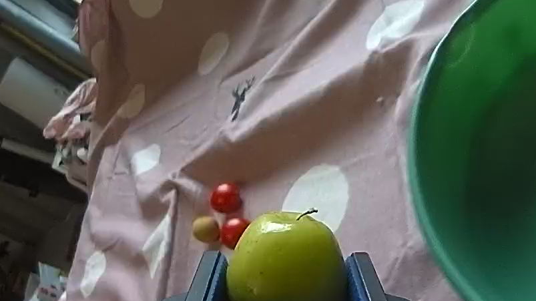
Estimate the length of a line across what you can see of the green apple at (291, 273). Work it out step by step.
Physical size ≈ 3.3 cm
Opposite edges: (226, 281), (344, 268)
Size in the image = sqrt((344 - 226)^2 + (281 - 268)^2) = 119 px
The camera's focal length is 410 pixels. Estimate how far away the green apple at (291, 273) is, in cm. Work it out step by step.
Depth = focal length * physical size / size in the image = 410 * 3.3 / 119 = 11.4 cm
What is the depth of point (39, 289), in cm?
94.8
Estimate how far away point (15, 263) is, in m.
1.944
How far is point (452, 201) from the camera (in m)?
0.185
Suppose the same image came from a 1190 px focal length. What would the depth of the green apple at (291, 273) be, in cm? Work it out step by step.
Depth = focal length * physical size / size in the image = 1190 * 3.3 / 119 = 33.0 cm
